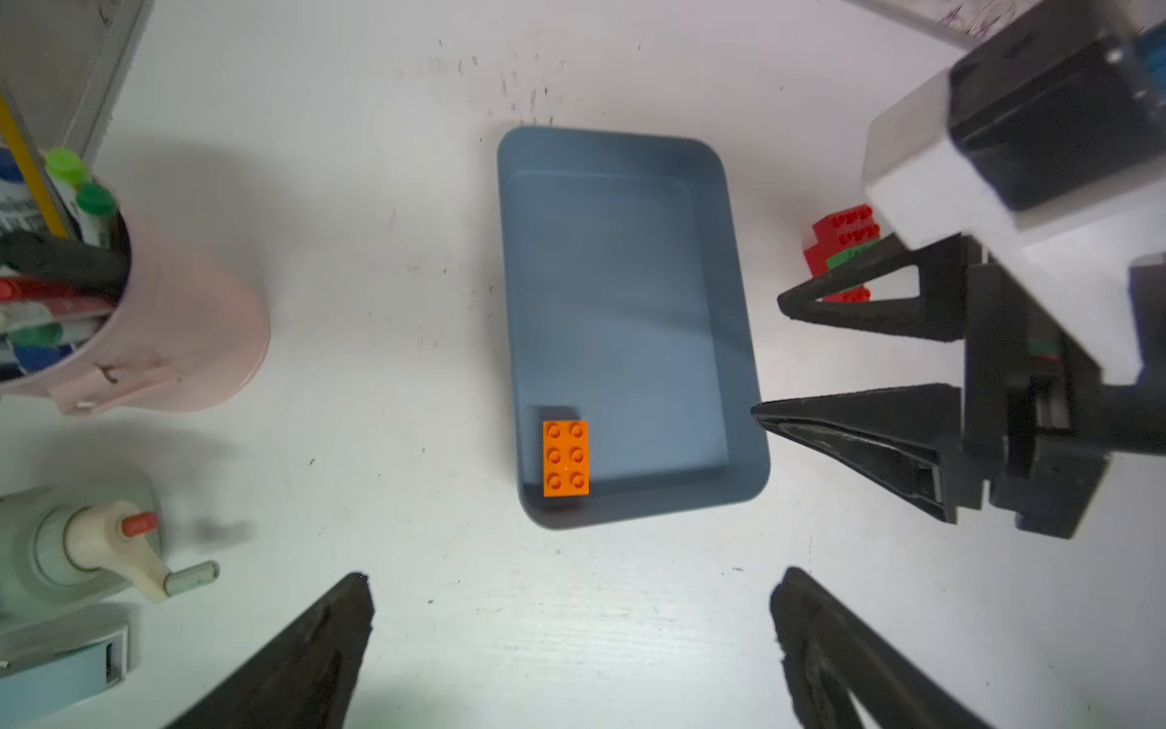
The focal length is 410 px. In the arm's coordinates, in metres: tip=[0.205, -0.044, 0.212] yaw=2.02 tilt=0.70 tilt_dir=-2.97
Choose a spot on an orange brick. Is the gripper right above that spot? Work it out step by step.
Orange brick: at (565, 457)
Where the gripper would land: (511, 493)
Gap right in the image ≈ 0.035 m
Gap up in the image ≈ 0.023 m
Image right, in the arm's axes = (cos(yaw), sin(yaw)) = (cos(2.02), sin(2.02)) = (-0.434, 0.901)
Image up, in the arm's axes = (-sin(yaw), cos(yaw)) = (-0.901, -0.434)
Move = gap right × image right + gap up × image up = 0.035 × (-0.434, 0.901) + 0.023 × (-0.901, -0.434) = (-0.036, 0.022) m
New position = tip + move = (0.205, -0.044) + (-0.036, 0.022) = (0.169, -0.022) m
Length of the move = √((-0.036)² + 0.022²) = 0.042 m
Lined up (within 0.02 m)? 0.042 ≥ 0.02, so no
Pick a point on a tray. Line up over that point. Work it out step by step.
Tray: at (630, 158)
Where the gripper would land: (511, 493)
Gap right in the image ≈ 0.089 m
Gap up in the image ≈ 0.248 m
Image right, in the arm's axes = (cos(yaw), sin(yaw)) = (cos(2.02), sin(2.02)) = (-0.434, 0.901)
Image up, in the arm's axes = (-sin(yaw), cos(yaw)) = (-0.901, -0.434)
Move = gap right × image right + gap up × image up = 0.089 × (-0.434, 0.901) + 0.248 × (-0.901, -0.434) = (-0.262, -0.027) m
New position = tip + move = (0.205, -0.044) + (-0.262, -0.027) = (-0.057, -0.071) m
Length of the move = √((-0.262)² + (-0.027)²) = 0.263 m
Lined up already (within 0.02 m)? 0.263 ≥ 0.02, so no
